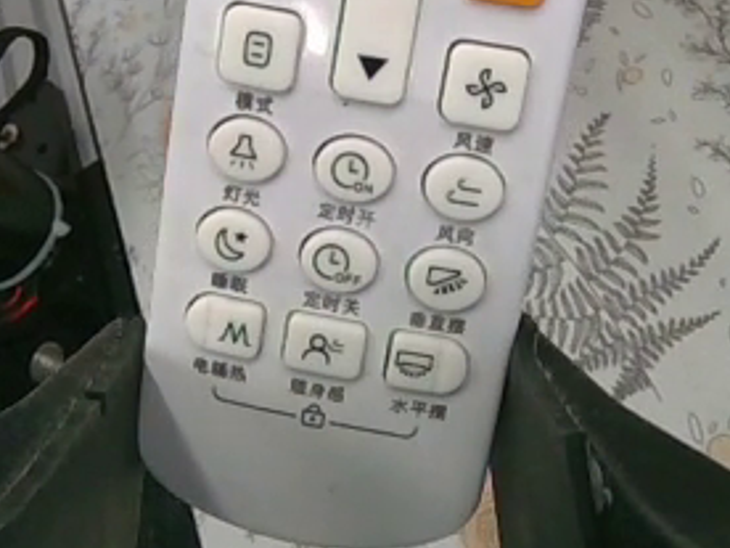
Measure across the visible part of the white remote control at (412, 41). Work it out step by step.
Real size ≈ 4.3 cm
Opposite edges: (186, 9), (568, 63)
Size in pixels = √((568 - 186)² + (63 - 9)²) = 386 px
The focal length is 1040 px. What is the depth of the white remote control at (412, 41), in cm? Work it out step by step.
Distance = focal length · real size / size in pixels = 1040 · 4.3 / 386 = 11.6 cm
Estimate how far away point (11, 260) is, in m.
0.498
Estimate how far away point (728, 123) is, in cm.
39.3
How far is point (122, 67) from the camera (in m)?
0.567
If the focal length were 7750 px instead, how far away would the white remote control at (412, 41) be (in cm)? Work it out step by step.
Distance = focal length · real size / size in pixels = 7750 · 4.3 / 386 = 86.3 cm
